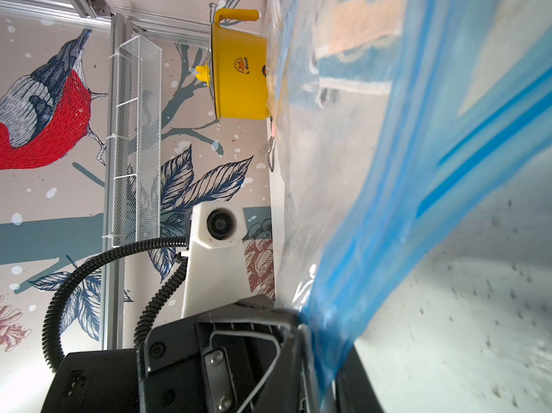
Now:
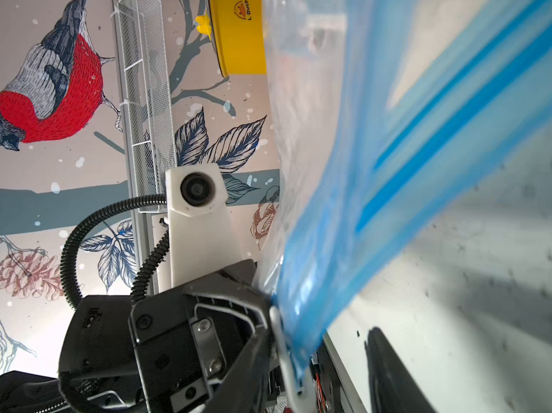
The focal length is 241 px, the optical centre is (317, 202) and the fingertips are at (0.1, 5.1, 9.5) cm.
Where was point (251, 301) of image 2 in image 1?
[278, 318]
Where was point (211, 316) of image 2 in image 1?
[225, 347]
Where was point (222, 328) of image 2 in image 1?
[235, 360]
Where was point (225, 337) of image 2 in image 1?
[236, 371]
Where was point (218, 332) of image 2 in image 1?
[231, 364]
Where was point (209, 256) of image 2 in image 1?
[215, 288]
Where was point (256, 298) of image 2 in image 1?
[282, 315]
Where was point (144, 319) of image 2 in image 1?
[157, 347]
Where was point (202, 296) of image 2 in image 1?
[221, 322]
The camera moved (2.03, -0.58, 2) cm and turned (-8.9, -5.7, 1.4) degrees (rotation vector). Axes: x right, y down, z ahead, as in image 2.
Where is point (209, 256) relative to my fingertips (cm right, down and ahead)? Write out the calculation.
Same point in image 1: (215, 288)
Lens distortion: small
Without the rotation = (215, 288) rotated by (8.9, 5.7, -1.4) degrees = (247, 247)
Shift in x = 247 - 209 = 38 px
Pixels from centre = 247 - 317 = -70 px
Depth = (focal length * move right - pixels from centre * move ahead) / shift = (241 * 2.03 - (-70) * 2) / 38 = (489.23 - (-140)) / 38 = 629.23 / 38 = 16.6 cm
Right of the camera ~ -7.5 cm
Down from the camera ~ 3.4 cm
Offset = (right, down, depth) - fingertips = (-7.5, 3.4, 16.6) - (0.1, 5.1, 9.5) = (-7.6, -1.7, 7.1) cm
Is that point where the fingertips would close? no
